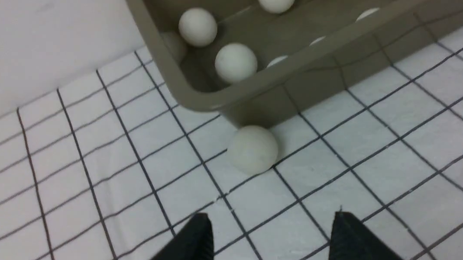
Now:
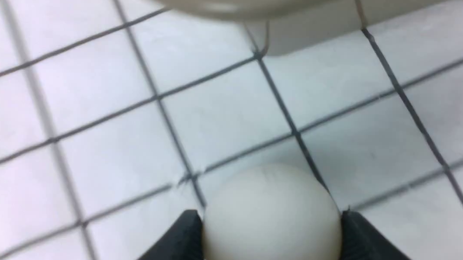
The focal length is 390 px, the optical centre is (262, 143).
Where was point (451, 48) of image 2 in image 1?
[344, 113]
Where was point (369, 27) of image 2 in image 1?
[302, 112]
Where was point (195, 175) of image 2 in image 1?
[224, 195]
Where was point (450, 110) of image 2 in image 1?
[347, 141]
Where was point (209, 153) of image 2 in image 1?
[233, 183]
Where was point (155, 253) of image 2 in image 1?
on the gripper
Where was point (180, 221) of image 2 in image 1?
on the gripper
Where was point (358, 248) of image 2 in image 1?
on the gripper
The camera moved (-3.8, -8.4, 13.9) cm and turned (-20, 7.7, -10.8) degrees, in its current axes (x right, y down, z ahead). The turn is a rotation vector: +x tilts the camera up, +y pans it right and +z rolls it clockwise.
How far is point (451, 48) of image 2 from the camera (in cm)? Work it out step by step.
Match in image 1: (344, 113)
Lens distortion: small
Without the rotation = (344, 113) rotated by (20, -7.7, 10.8) degrees = (313, -18)
Parallax in x = 313 − 451 = -138 px
Pixels from centre = 313 − 262 = 51 px
Depth = (focal length × move right − pixels from centre × move ahead) / parallax = (390 × (-3.8) − 51 × 13.9) / (-138) = (-1482 − 708.9) / (-138) = -2190.9 / (-138) = 15.9 cm
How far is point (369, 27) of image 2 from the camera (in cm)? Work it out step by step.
Match in image 1: (302, 112)
Lens distortion: small
Without the rotation = (302, 112) rotated by (20, -7.7, 10.8) degrees = (270, -30)
Parallax in x = 270 − 369 = -99 px
Pixels from centre = 270 − 262 = 8 px
Depth = (focal length × move right − pixels from centre × move ahead) / parallax = (390 × (-3.8) − 8 × 13.9) / (-99) = (-1482 − 111.2) / (-99) = -1593.2 / (-99) = 16.1 cm
